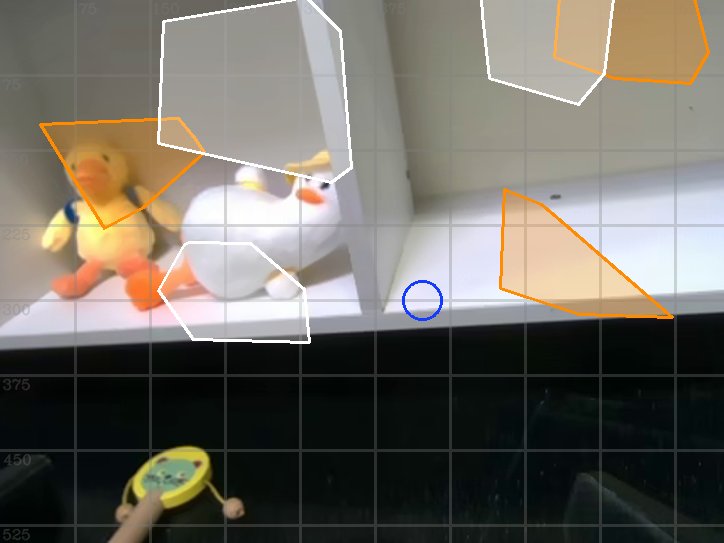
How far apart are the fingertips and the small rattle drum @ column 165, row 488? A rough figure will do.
around 0.27 meters
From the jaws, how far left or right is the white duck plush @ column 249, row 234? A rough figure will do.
left 0.05 meters
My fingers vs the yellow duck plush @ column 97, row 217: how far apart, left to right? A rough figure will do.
left 0.19 meters
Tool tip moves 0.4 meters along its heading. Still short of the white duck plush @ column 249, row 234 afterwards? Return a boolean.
false
